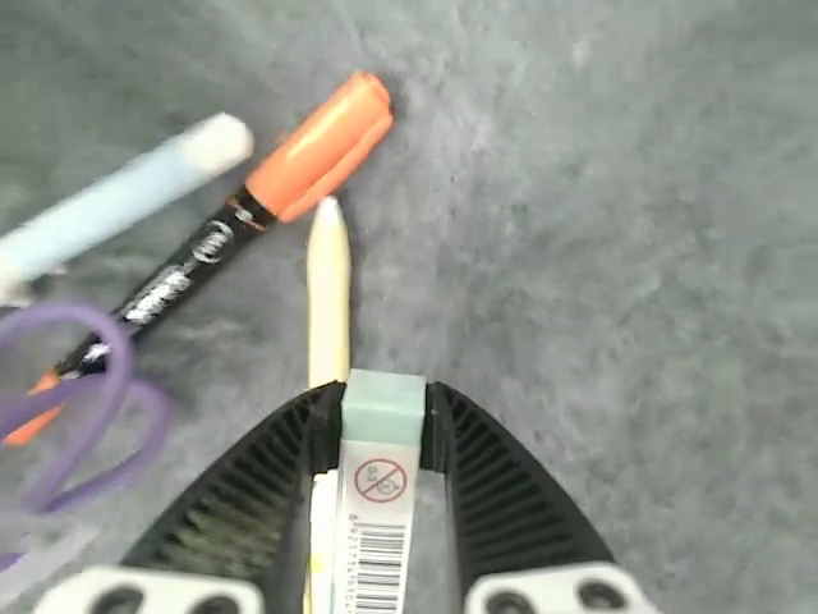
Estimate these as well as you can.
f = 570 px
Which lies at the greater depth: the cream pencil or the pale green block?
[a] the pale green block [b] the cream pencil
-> [b]
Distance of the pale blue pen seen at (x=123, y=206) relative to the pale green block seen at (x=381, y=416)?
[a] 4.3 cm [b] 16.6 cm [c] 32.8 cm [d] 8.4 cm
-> [d]
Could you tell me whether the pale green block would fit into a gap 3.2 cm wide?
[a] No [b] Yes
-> [b]
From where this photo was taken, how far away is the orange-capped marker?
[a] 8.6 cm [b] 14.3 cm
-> [b]
